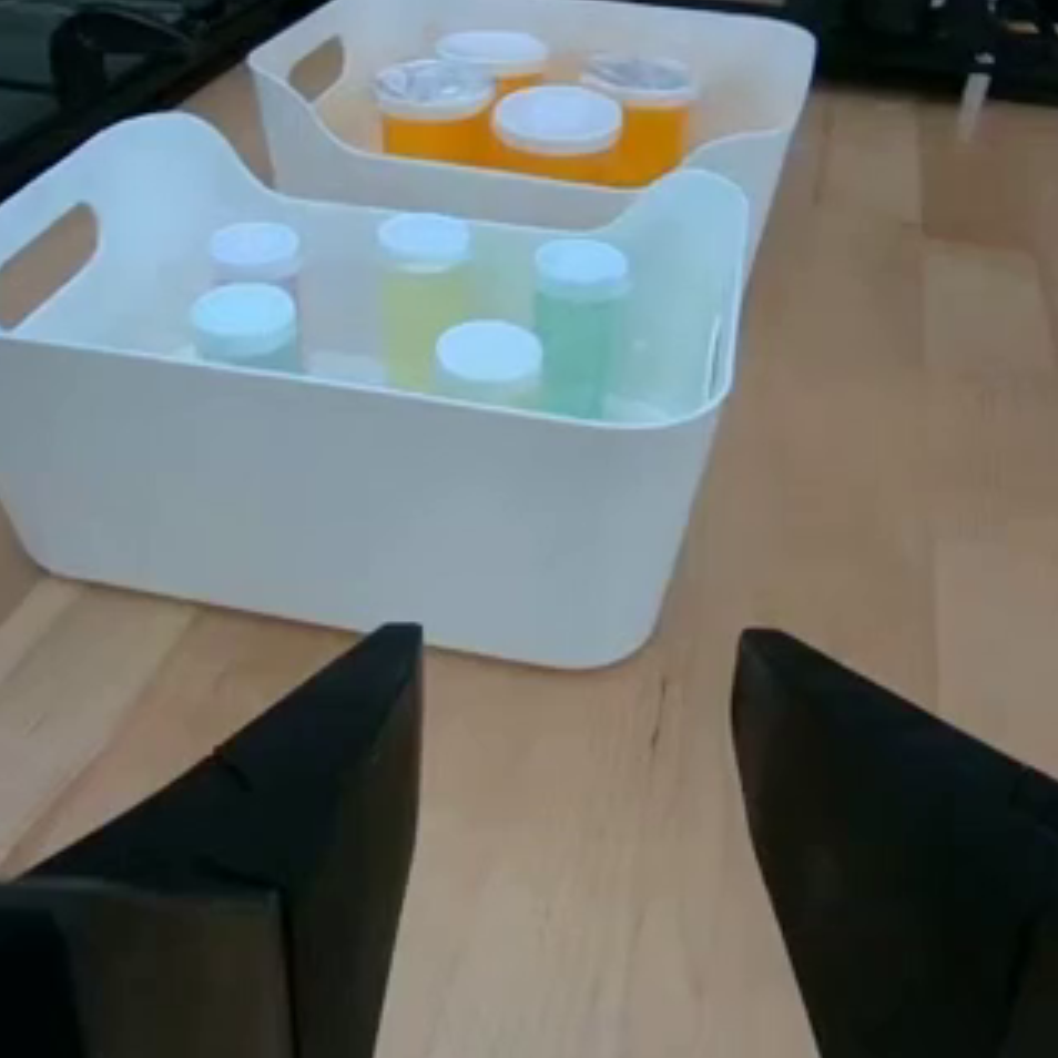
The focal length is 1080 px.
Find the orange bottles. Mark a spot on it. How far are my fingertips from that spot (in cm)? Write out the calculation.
Where the fingertips would meet: pixel (585, 684), depth: about 11.0 cm
Orange bottles: pixel (553, 124), depth: about 37.6 cm
Ahead = object depth - fingertip depth = 37.6 - 11.0 = 26.6 cm
Right of the fingertips: about 1.4 cm
Down from the fingertips: about -14.9 cm
Straight-line distance = sqrt(ahead^2 + right^2 + down^2) = sqrt(26.6^2 + 1.4^2 + (-14.9)^2) = 30.5 cm
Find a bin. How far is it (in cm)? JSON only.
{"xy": [543, 11], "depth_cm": 46.1}
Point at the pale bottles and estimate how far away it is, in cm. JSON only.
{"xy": [427, 294], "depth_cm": 31.8}
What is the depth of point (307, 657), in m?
0.271
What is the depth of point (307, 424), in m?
0.231
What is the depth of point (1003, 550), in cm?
30.9
